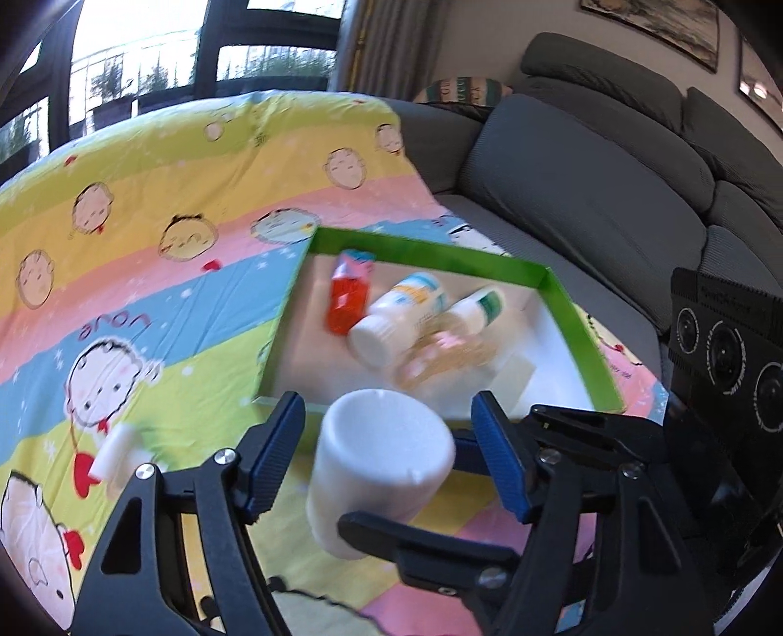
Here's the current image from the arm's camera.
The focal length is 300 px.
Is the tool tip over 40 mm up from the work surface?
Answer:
Yes
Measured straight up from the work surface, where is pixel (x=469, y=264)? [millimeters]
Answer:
51
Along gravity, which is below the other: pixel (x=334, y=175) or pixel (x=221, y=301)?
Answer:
pixel (x=221, y=301)
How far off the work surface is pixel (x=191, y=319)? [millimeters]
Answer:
0
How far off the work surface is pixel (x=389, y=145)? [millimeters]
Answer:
90
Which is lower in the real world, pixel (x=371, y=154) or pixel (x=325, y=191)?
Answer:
pixel (x=325, y=191)
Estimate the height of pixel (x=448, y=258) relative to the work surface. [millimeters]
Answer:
54
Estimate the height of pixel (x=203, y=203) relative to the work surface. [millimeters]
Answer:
33
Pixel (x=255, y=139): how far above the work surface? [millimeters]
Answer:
114
